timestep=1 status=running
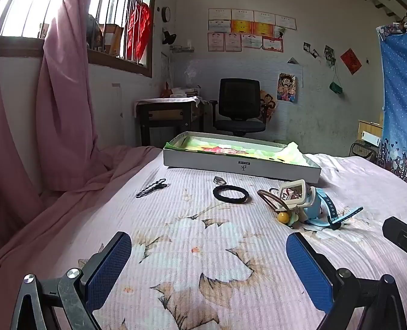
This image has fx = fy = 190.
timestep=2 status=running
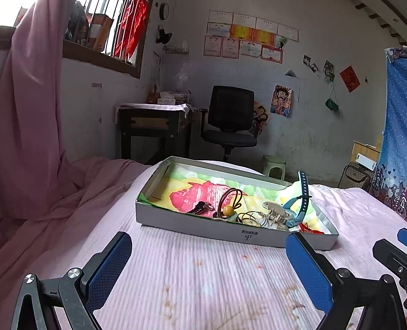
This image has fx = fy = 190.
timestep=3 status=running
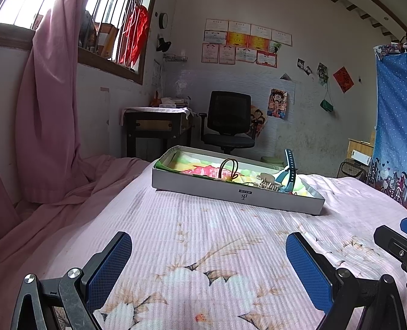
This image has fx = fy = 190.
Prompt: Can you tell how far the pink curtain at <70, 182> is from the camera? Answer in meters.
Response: 0.512 m

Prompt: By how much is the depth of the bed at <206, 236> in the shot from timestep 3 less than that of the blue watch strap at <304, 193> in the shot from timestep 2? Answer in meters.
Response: 0.098 m

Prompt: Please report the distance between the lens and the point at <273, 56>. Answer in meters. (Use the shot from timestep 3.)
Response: 1.992 m

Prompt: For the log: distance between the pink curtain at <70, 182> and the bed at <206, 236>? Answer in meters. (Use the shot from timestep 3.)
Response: 0.552 m

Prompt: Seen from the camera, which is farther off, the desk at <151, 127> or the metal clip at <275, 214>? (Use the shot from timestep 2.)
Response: The desk

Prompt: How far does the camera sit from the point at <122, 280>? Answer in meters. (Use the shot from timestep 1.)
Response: 0.132 m

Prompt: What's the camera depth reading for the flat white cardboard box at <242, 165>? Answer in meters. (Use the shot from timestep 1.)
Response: 0.363 m

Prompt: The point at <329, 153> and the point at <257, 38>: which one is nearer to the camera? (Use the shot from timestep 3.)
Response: The point at <257, 38>

